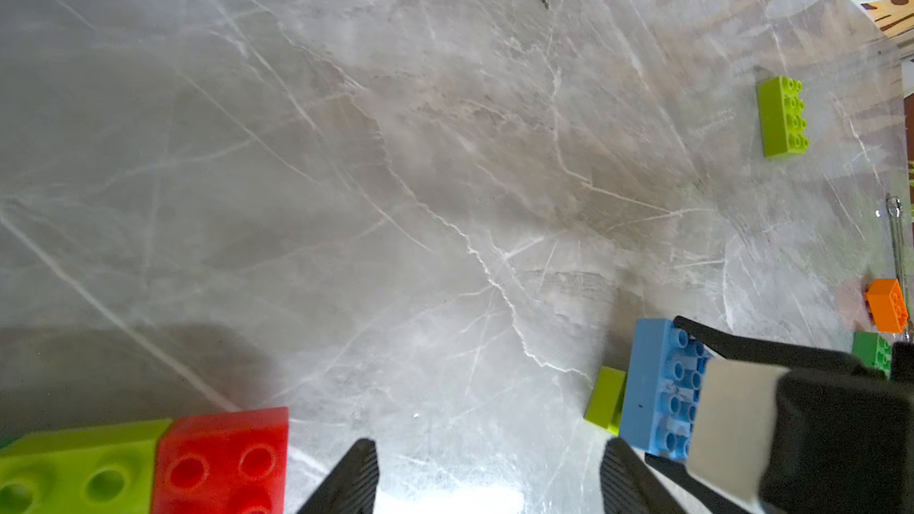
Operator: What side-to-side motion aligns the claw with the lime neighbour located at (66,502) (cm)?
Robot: 10.4 centimetres to the left.
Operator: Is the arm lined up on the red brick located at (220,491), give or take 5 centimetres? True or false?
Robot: False
